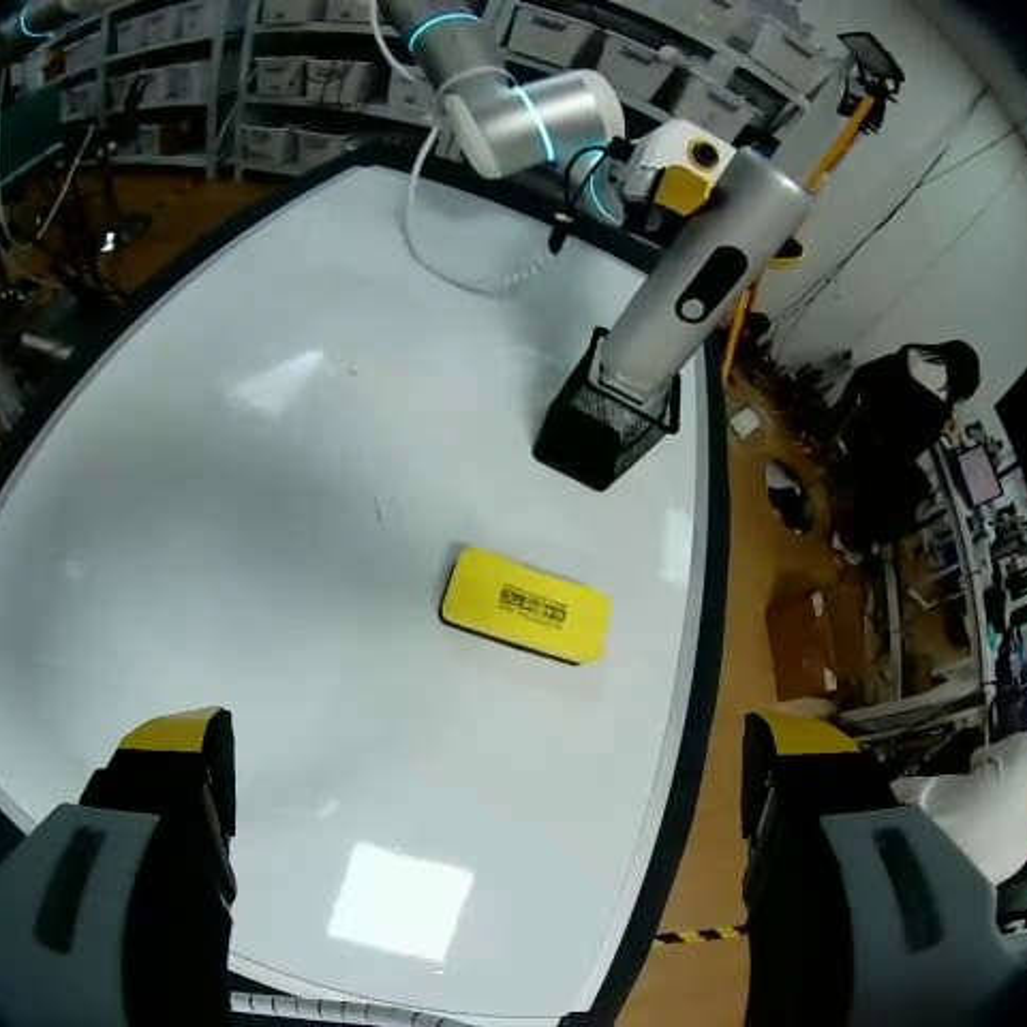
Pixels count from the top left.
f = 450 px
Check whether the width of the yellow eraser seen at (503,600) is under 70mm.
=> yes
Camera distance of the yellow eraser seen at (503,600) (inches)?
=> 11.1in
